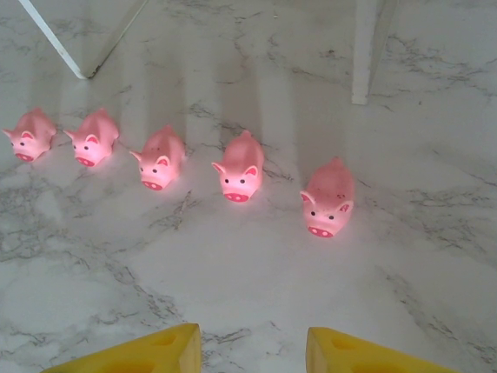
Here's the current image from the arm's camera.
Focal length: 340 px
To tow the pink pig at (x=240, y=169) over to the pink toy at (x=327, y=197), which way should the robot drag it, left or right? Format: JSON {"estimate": "right"}
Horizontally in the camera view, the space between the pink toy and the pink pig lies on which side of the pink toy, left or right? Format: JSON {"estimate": "left"}
